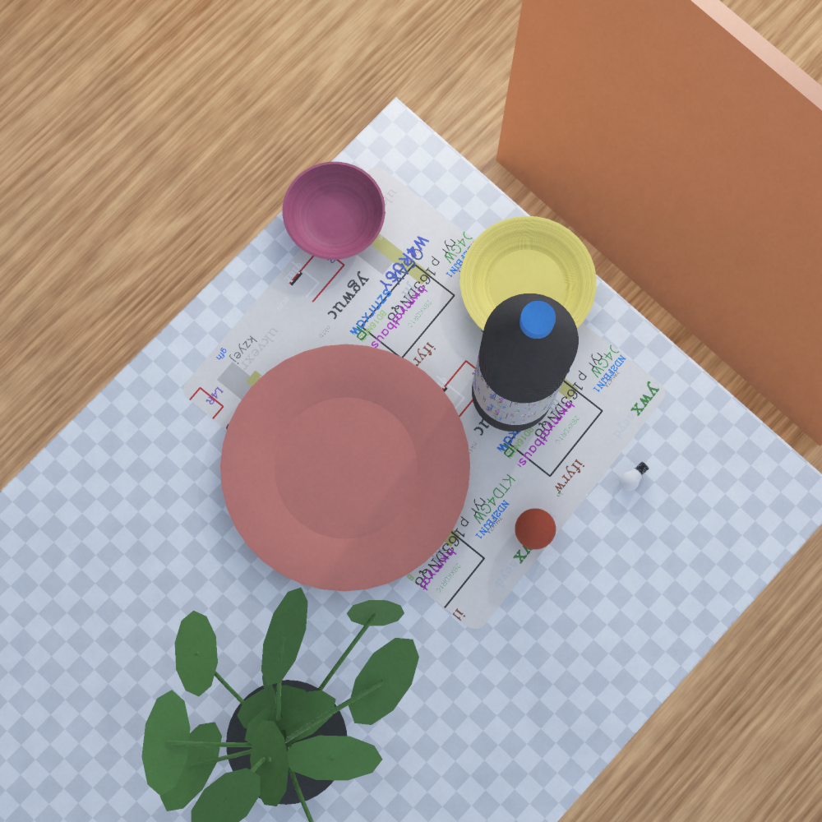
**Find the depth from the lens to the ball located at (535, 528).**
1.45 m.

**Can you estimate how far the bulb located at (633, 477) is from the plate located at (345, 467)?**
0.30 m.

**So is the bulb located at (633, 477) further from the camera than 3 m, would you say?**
Nope.

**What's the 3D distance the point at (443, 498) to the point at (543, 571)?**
0.13 m.

